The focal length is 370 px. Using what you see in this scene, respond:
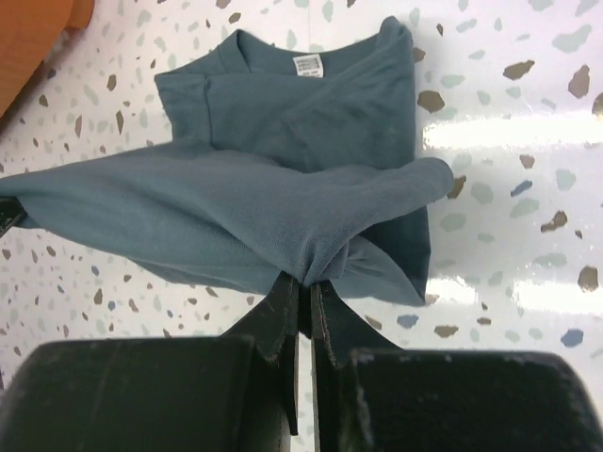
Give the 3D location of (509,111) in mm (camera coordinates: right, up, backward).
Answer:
(146, 88, -268)

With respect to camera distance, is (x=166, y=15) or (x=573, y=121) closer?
(x=573, y=121)

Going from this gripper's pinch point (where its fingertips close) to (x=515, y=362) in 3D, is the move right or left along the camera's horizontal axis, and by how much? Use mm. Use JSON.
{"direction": "right", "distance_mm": 20}

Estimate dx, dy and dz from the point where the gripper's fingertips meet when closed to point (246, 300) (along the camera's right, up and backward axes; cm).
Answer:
(-6.5, -5.5, -24.1)

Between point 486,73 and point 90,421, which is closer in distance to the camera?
point 90,421

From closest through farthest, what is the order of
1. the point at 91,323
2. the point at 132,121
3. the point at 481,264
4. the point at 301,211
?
1. the point at 301,211
2. the point at 481,264
3. the point at 132,121
4. the point at 91,323

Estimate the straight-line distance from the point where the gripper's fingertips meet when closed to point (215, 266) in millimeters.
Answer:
46

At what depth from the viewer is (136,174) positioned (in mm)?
196

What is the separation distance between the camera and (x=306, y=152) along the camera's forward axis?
12.67 inches

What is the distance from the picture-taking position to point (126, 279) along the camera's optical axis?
0.462 meters

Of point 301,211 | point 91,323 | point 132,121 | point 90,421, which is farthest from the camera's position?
point 91,323

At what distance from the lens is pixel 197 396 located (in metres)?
0.031

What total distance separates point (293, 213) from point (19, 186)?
193 millimetres

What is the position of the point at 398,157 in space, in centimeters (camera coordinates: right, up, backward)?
(6.8, 5.7, -28.3)

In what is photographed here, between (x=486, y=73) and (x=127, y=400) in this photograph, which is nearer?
(x=127, y=400)

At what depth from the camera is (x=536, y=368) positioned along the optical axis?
0.032 m

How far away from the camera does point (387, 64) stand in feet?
0.859

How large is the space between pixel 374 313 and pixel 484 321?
0.091 metres

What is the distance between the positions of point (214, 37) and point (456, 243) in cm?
29.7

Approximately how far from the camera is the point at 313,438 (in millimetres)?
381

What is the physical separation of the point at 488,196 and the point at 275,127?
0.628 ft

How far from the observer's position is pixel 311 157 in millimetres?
320

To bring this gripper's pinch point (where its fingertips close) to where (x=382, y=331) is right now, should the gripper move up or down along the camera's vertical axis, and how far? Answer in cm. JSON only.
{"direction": "down", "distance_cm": 7.2}

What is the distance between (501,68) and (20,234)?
2.110ft

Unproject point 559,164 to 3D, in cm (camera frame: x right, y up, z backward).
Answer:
(17.8, 4.8, -26.1)

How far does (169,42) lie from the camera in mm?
382

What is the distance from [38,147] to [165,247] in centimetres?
45.1
